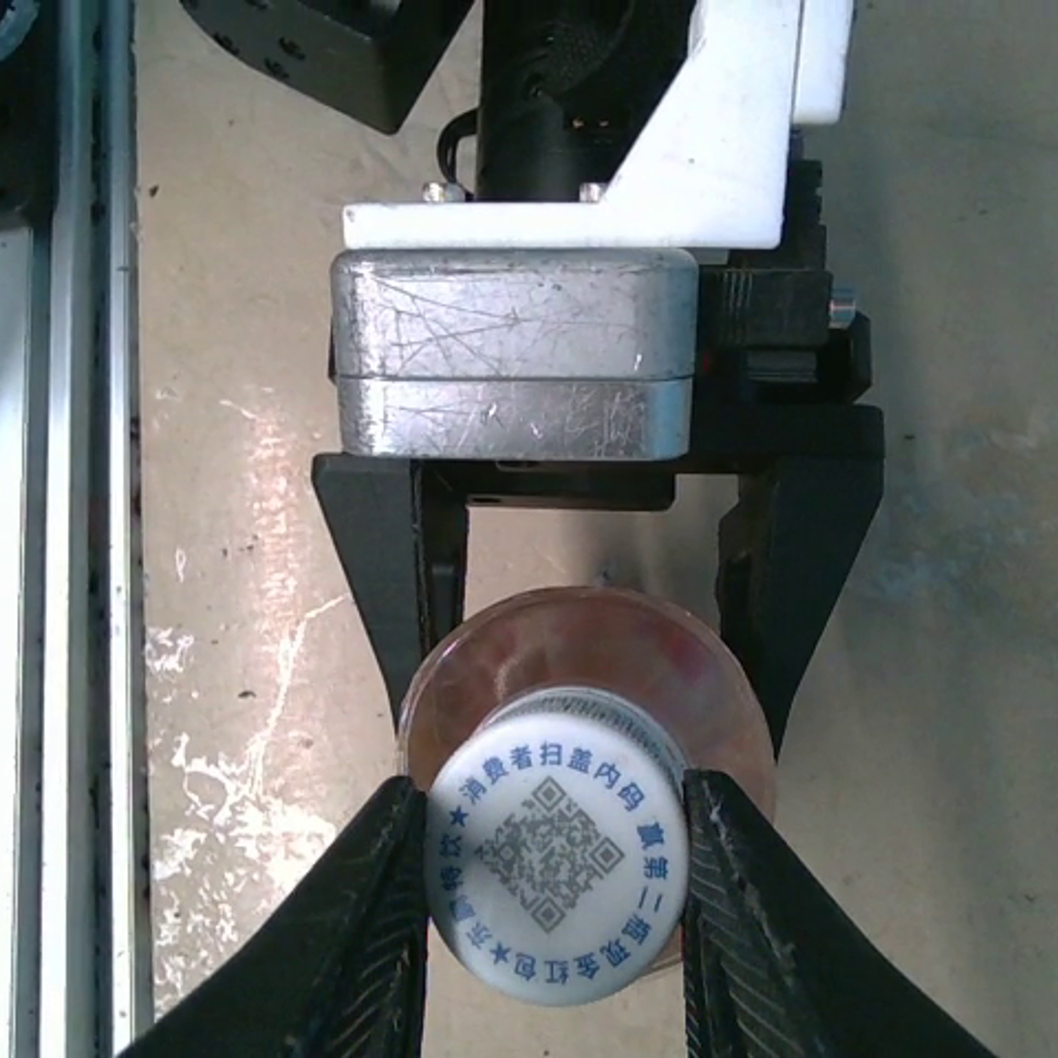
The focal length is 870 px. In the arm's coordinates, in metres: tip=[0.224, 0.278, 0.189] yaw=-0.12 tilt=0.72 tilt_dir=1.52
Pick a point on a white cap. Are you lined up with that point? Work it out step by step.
White cap: pixel (556, 838)
Spot straight below the gripper: (558, 818)
Offset right in the picture ≈ 0.000 m
Offset up in the picture ≈ -0.001 m
Picture right, in the arm's axes = (cos(yaw), sin(yaw)) = (cos(-0.12), sin(-0.12)) = (0.993, -0.120)
Picture up, in the arm's axes = (-sin(yaw), cos(yaw)) = (0.120, 0.993)
Move = offset right × picture right + offset up × picture up = 0.000 × (0.993, -0.120) + (-0.001) × (0.120, 0.993) = (0.000, -0.001) m
Goal = tip + move = (0.224, 0.278) + (0.000, -0.001) = (0.224, 0.277) m
Distance to move = √(0.000² + (-0.001)²) = 0.001 m
Lined up (within 0.02 m)? 0.001 < 0.02, so yes
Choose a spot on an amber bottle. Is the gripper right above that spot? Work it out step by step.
Amber bottle: pixel (497, 675)
Spot straight below the gripper: (558, 818)
Offset right in the picture ≈ -0.012 m
Offset up in the picture ≈ 0.018 m
Picture right, in the arm's axes = (cos(yaw), sin(yaw)) = (cos(-0.12), sin(-0.12)) = (0.993, -0.120)
Picture up, in the arm's axes = (-sin(yaw), cos(yaw)) = (0.120, 0.993)
Move = offset right × picture right + offset up × picture up = -0.012 × (0.993, -0.120) + 0.018 × (0.120, 0.993) = (-0.010, 0.019) m
Goal = tip + move = (0.224, 0.278) + (-0.010, 0.019) = (0.214, 0.297) m
Distance to move = √((-0.010)² + 0.019²) = 0.021 m
Lined up (within 0.02 m)? 0.021 ≥ 0.02, so no
